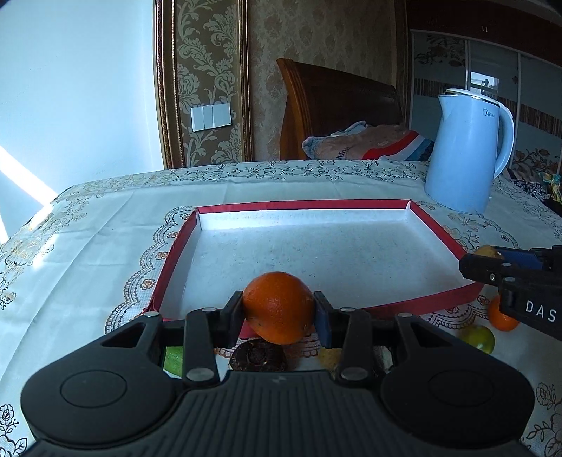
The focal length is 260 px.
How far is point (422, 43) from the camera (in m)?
2.43
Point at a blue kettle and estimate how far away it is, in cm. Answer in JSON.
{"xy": [465, 162], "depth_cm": 38.1}
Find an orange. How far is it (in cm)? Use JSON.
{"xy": [278, 302], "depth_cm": 12.7}
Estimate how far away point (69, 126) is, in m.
0.57
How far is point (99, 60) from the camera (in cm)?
53.7
